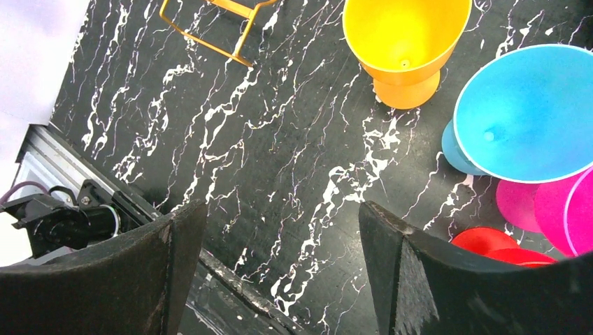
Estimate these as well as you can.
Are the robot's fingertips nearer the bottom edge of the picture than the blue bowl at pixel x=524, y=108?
yes
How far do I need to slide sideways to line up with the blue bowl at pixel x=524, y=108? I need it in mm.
194 mm to the right
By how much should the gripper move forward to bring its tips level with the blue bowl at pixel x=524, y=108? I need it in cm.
11.0 cm
